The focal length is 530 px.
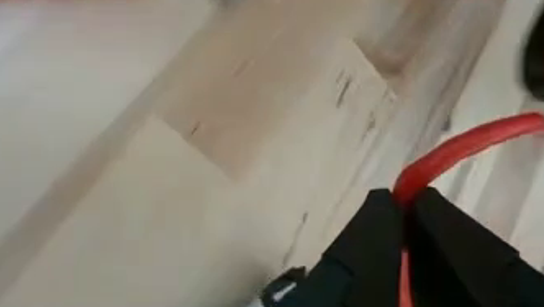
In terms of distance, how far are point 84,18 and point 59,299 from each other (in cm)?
8.5

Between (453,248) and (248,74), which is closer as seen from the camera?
(453,248)

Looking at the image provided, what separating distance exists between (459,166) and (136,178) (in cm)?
17.4

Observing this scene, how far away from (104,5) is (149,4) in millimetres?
15

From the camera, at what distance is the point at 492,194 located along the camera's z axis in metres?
0.296

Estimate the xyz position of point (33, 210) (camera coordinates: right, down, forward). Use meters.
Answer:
(-0.069, 0.016, 0.166)

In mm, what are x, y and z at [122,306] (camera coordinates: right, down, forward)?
(-48, 49, 182)

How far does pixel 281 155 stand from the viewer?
0.698 ft

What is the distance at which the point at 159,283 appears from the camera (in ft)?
0.619

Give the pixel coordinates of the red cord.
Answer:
[421,168]

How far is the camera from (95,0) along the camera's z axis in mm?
170

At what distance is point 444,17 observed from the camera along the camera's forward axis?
0.264m

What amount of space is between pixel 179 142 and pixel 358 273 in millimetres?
131

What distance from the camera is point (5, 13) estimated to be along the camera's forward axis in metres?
0.158

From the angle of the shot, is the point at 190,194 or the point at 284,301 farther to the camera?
the point at 190,194

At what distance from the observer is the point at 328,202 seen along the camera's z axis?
22.8 centimetres

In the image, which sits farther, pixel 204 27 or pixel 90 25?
pixel 204 27

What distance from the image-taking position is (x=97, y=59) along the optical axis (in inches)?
6.77
